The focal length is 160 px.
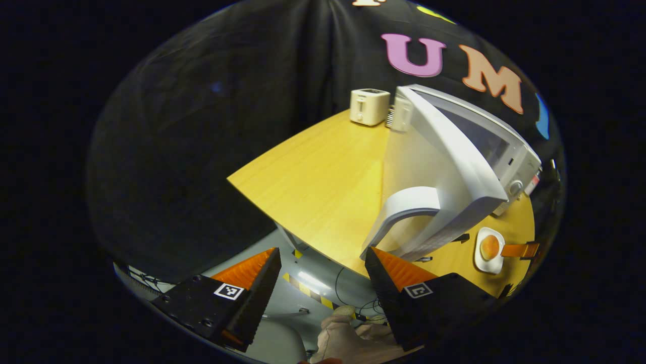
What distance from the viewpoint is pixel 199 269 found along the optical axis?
0.70m

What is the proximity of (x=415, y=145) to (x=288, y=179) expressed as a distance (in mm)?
308

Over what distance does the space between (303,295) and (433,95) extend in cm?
119.9

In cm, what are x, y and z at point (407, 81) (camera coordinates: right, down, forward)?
(41.1, -57.4, 54.0)

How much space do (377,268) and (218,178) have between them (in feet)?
2.26

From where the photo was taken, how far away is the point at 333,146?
509 millimetres

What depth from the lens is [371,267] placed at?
0.12 meters

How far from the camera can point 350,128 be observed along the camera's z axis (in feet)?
2.01

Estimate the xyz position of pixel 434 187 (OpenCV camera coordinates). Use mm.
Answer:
(94, 2, 112)

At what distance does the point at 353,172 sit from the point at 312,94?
0.63 metres

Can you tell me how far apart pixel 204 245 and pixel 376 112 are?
45.54 inches

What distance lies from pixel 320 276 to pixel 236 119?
105.8 cm

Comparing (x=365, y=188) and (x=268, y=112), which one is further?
(x=268, y=112)

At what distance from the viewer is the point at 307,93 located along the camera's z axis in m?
0.72

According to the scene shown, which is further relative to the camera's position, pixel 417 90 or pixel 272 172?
pixel 272 172

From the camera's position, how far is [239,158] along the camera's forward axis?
0.62 metres

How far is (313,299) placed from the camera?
30.46 inches

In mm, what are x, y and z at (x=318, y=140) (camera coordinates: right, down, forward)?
(-14, -180, 542)

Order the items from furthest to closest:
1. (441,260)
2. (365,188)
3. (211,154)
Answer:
(211,154) → (365,188) → (441,260)

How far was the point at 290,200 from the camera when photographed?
13.98 inches

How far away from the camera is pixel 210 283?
0.202 ft

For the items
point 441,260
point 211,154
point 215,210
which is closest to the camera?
point 441,260
